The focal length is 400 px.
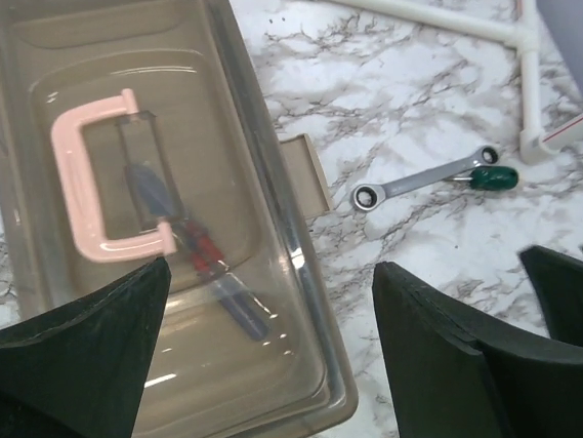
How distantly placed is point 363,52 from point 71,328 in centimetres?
58.3

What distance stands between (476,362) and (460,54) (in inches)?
25.51

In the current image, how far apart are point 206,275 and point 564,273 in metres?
0.213

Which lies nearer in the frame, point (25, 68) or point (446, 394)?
point (446, 394)

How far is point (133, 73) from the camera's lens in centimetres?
28.9

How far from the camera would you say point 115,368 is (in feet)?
0.334

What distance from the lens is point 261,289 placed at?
0.268m

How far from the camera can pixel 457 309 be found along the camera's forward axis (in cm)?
9.6

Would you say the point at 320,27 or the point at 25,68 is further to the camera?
the point at 320,27

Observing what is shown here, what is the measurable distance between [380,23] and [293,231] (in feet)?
1.505

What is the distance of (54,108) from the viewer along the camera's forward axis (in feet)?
0.896

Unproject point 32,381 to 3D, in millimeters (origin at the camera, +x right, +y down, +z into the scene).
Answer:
(-45, 28, 69)

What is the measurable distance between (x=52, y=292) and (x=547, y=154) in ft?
1.939

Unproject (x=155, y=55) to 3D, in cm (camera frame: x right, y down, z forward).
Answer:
(-10.1, -12.1, 29.5)

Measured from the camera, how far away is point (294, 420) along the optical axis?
0.263 metres

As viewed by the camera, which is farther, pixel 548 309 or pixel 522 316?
pixel 522 316

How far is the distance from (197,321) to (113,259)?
0.219ft

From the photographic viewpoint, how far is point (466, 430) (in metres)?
0.074

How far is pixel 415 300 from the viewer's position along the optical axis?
4.03 inches

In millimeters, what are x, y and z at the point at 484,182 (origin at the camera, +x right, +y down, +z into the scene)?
(258, -49, 537)

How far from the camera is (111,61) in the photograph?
28.8cm

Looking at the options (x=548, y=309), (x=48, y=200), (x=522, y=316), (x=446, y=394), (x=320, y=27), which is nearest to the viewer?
(x=446, y=394)

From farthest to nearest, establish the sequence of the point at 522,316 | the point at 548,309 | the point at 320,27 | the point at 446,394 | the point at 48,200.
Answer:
the point at 320,27 → the point at 522,316 → the point at 48,200 → the point at 548,309 → the point at 446,394
